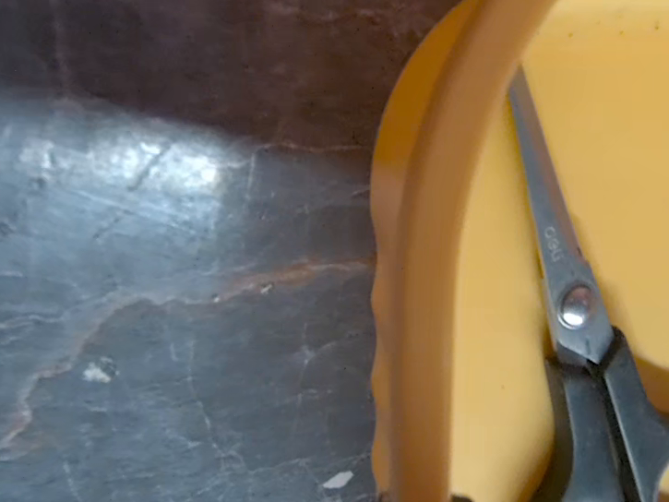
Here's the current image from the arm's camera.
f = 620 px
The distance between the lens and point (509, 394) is 5.6 inches.
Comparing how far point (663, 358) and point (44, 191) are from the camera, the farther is point (663, 358).
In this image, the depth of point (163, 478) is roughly 6.8 inches.
